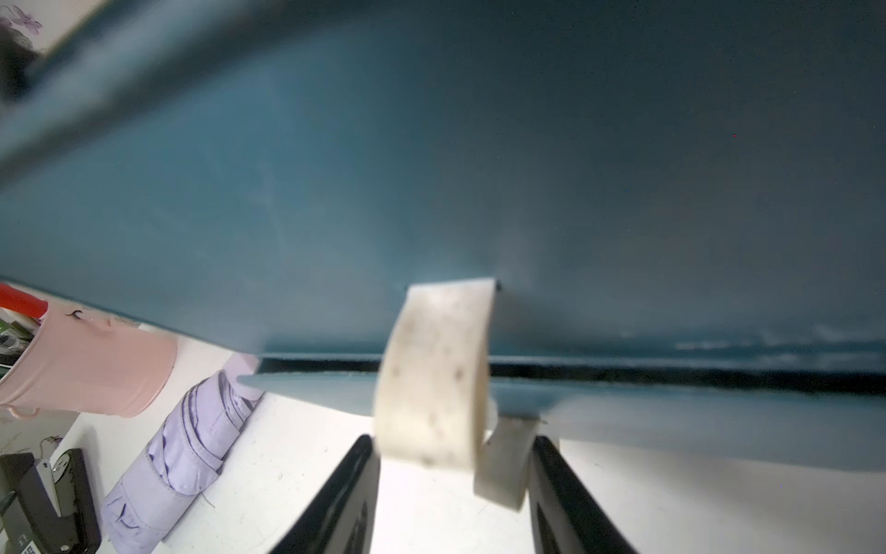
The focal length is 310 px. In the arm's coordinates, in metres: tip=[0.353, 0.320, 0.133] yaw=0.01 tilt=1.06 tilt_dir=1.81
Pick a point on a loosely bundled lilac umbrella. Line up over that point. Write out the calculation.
Loosely bundled lilac umbrella: at (176, 466)
Where the gripper would land: (520, 467)
Error right in the image ≈ -0.280 m
Error up in the image ≈ 0.000 m
Image right, in the arm's axes = (cos(yaw), sin(yaw)) = (cos(0.01), sin(0.01)) = (1.000, 0.010)
Image up, in the arm's axes = (-sin(yaw), cos(yaw)) = (-0.010, 1.000)
Move = error right × image right + error up × image up = -0.280 × (1.000, 0.010) + 0.000 × (-0.010, 1.000) = (-0.280, -0.003) m
Goal = tip + move = (0.353, 0.320) + (-0.280, -0.003) = (0.073, 0.317) m
Length of the move = √((-0.280)² + (-0.003)²) = 0.280 m
Lined up already (within 0.02 m)? 0.280 ≥ 0.02, so no
